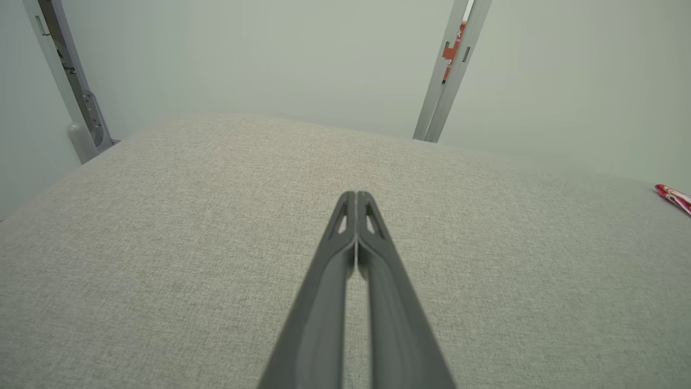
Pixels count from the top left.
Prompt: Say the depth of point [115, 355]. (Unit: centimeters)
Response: 15.7 centimeters.

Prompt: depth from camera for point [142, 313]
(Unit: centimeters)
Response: 17.7 centimeters.

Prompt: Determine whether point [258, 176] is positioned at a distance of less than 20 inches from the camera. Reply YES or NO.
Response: YES.

